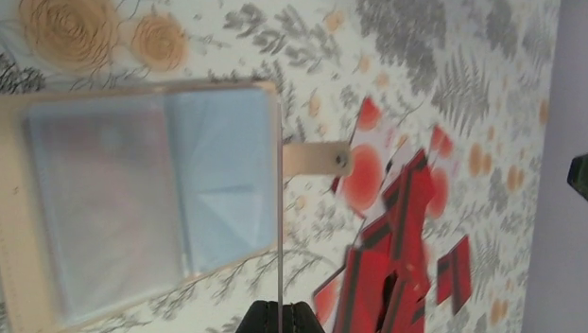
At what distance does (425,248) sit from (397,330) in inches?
3.56

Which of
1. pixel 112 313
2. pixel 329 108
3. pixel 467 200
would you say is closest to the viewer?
pixel 112 313

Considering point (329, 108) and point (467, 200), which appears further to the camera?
point (467, 200)

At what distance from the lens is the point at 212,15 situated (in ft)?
0.727

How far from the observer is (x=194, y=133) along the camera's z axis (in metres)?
0.216

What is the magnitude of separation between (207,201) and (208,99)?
0.055m

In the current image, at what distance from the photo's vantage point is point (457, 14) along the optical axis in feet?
1.446

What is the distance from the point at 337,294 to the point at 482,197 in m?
0.302

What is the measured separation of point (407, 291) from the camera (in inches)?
15.43

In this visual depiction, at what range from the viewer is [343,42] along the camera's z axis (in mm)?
306

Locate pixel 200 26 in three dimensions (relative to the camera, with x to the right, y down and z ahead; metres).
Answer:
(-0.050, -0.075, 0.217)

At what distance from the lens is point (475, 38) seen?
0.478 meters

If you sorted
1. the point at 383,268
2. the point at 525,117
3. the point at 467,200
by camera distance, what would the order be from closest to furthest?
the point at 383,268
the point at 467,200
the point at 525,117

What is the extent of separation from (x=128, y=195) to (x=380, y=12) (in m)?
0.250

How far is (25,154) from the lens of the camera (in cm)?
16.0

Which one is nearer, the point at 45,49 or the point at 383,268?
the point at 45,49

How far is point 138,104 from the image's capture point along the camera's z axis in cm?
19.3

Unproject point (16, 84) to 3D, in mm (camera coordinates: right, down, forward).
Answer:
(-111, -33, 157)

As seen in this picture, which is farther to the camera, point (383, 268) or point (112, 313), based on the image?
point (383, 268)

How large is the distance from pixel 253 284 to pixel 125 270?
0.089m

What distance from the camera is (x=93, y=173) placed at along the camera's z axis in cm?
18.0

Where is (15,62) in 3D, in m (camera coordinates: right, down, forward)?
(-0.111, -0.041, 0.157)

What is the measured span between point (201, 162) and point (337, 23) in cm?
15.2
